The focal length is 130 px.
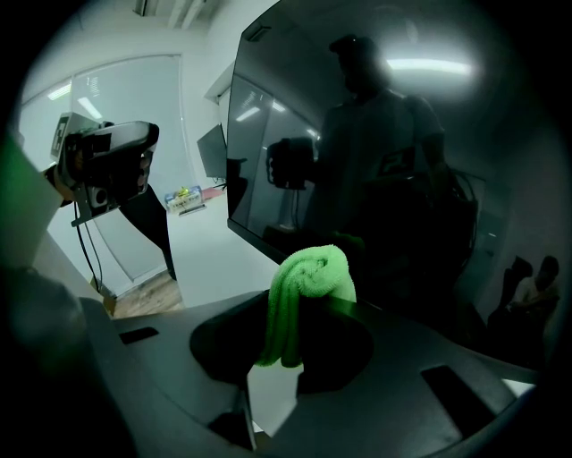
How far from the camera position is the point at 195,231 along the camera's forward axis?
460 mm

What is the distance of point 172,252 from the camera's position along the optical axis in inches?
13.69

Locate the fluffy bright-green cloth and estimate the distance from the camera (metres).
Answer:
(307, 287), 0.088 metres

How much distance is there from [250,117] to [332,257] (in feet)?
0.572

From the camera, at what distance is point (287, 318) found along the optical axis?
0.088m

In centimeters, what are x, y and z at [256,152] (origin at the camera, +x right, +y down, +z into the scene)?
(-3.5, -8.5, 14.2)

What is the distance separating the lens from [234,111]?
0.490ft

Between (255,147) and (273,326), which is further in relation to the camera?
(255,147)

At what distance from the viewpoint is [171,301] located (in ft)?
3.042

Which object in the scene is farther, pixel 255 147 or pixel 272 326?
pixel 255 147

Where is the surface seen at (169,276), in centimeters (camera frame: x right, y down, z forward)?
(-129.1, 55.6, 116.6)

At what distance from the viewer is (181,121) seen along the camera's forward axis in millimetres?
967

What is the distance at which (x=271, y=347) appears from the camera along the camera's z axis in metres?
0.085

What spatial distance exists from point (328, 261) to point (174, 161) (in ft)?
5.521

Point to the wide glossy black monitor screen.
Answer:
[376,161]

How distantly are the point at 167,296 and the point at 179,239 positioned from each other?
1.124 metres

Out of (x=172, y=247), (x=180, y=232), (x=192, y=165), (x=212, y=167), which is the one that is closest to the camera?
(x=172, y=247)

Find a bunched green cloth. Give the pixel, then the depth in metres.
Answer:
(309, 269), 0.093 metres

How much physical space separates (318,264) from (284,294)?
33 mm

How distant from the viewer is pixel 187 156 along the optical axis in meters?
1.145
